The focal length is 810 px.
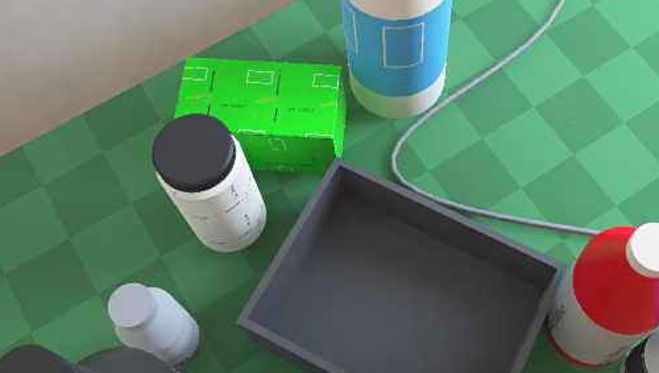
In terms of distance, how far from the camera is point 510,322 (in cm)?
64.3

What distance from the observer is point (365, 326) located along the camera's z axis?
652mm

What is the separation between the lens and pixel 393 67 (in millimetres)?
646

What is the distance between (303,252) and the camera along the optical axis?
663 millimetres

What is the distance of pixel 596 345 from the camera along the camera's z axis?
56.3 cm

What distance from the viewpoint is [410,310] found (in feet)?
2.15

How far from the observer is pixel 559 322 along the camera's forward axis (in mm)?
592

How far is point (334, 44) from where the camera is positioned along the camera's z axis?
30.06 inches

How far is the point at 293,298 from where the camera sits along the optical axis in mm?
667
